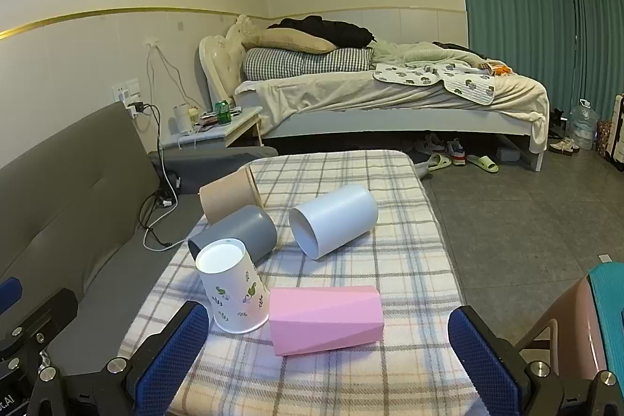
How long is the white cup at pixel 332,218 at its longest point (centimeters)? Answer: The span of the white cup at pixel 332,218 along its longest direction is 11.9 cm.
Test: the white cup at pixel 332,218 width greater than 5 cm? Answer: Yes.
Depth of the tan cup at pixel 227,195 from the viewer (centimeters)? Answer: Along the camera's viewing axis, the tan cup at pixel 227,195 is 41.1 cm out.
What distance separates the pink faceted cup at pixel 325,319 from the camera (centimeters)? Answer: The pink faceted cup at pixel 325,319 has a depth from the camera of 22.7 cm.
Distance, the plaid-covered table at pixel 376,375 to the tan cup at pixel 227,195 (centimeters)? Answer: A string stretched from the plaid-covered table at pixel 376,375 to the tan cup at pixel 227,195 would measure 32.0 cm.
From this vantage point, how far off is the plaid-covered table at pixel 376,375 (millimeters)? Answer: The range from the camera to the plaid-covered table at pixel 376,375 is 227 mm.
